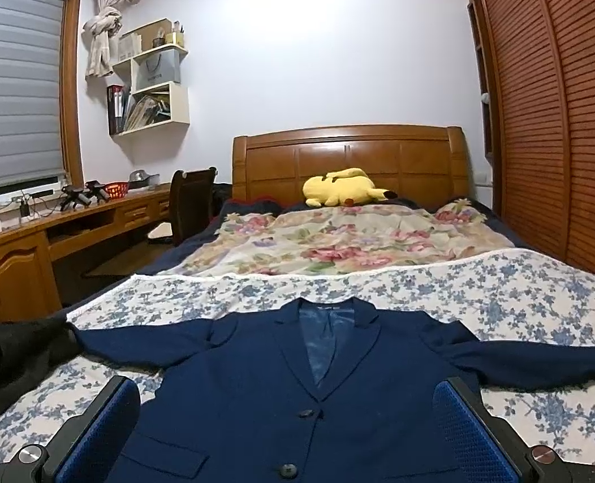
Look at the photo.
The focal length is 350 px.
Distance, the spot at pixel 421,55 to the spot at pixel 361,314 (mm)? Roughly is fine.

roughly 1806 millimetres

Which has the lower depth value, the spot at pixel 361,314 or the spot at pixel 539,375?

the spot at pixel 539,375

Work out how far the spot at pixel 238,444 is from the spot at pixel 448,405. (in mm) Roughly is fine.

roughly 224 millimetres

